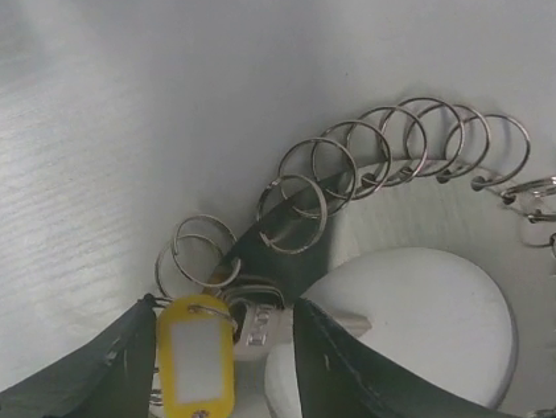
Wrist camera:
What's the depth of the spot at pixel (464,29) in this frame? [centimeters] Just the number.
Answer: 15.1
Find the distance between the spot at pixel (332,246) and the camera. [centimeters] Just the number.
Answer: 16.2
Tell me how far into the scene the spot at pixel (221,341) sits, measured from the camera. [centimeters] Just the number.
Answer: 14.9
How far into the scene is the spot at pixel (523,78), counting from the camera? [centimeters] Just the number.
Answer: 15.7
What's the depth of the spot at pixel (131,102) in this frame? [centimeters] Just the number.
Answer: 14.3
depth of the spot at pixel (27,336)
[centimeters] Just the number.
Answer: 15.6
